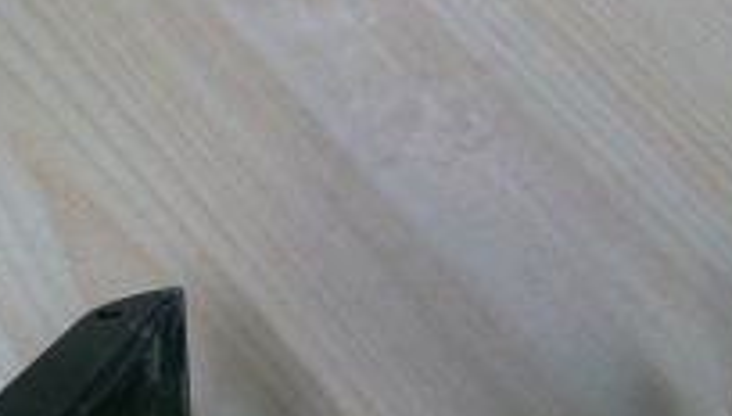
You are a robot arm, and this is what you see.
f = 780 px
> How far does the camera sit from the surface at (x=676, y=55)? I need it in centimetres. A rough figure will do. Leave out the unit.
13
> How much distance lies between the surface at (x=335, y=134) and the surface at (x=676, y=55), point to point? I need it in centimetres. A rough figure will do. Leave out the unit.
6
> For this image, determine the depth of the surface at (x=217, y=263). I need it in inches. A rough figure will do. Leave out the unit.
5
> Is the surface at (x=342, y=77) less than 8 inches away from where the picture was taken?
yes
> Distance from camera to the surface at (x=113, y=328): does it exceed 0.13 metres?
no
